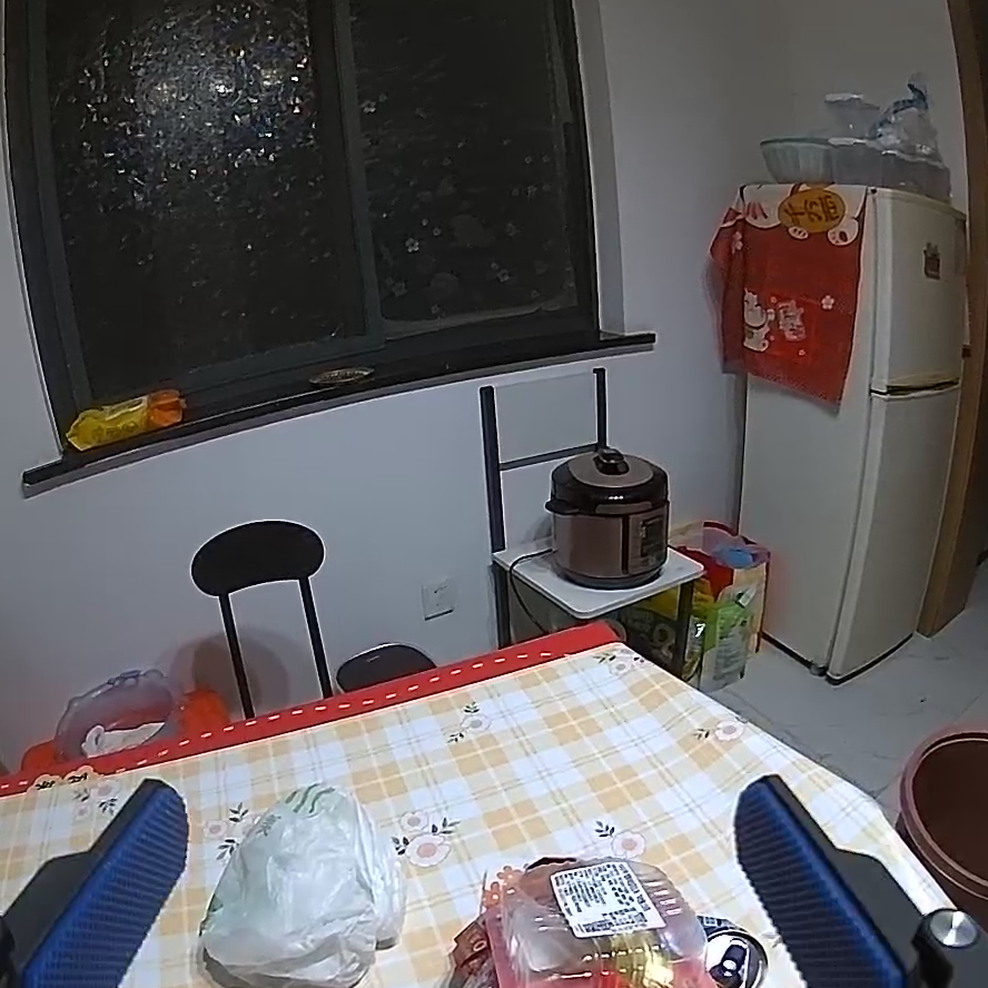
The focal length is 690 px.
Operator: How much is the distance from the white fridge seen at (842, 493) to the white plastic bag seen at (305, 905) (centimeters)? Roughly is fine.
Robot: 167 centimeters
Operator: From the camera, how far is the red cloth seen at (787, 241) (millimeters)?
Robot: 1468 millimeters
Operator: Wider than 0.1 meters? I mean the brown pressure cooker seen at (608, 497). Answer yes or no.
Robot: yes
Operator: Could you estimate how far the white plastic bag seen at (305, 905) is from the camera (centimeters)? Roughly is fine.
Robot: 46 centimeters
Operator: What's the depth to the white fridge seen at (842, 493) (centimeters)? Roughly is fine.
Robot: 160 centimeters
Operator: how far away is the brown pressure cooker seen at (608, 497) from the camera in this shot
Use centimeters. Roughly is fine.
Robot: 145 centimeters
